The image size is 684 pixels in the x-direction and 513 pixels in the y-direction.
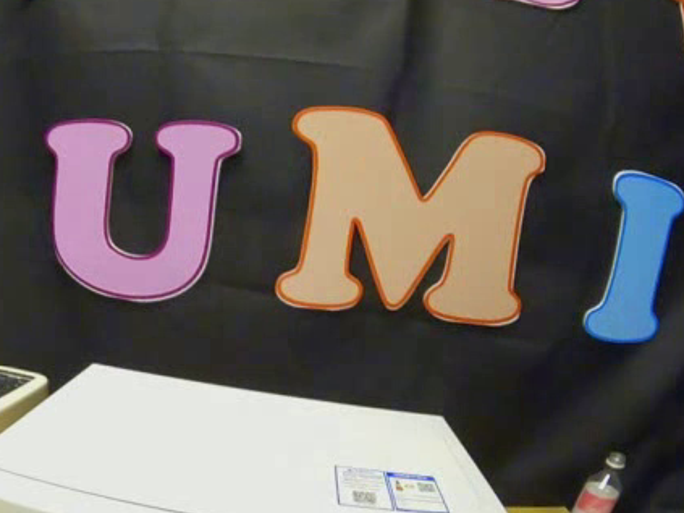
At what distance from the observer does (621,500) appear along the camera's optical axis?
0.757 meters

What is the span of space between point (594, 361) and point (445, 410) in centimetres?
26.4

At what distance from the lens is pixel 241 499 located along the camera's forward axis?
300 mm

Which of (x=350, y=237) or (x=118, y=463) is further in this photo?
(x=350, y=237)

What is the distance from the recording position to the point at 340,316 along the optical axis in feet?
2.353

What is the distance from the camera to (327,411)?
48.0cm

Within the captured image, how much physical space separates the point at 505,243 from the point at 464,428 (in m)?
0.312

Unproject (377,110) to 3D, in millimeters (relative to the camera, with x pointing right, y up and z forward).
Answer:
(59, 243, 735)

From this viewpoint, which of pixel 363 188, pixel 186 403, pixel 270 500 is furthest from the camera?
pixel 363 188

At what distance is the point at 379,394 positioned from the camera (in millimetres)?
722

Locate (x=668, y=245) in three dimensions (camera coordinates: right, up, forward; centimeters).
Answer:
(55.8, 4.7, 75.2)

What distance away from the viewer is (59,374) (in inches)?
28.03

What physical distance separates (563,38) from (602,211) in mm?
329

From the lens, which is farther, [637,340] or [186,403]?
[637,340]

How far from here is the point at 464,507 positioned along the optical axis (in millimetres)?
332

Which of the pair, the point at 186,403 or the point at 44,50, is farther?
the point at 44,50

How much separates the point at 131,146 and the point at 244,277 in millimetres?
288

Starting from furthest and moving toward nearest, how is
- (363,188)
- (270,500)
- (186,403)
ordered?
(363,188) → (186,403) → (270,500)

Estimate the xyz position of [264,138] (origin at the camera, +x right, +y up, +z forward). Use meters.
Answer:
(-0.104, 0.195, 0.723)

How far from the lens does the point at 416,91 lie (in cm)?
73.7

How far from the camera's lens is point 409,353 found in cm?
72.4

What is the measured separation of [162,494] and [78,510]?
0.059m

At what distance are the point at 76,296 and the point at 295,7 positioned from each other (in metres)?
0.624
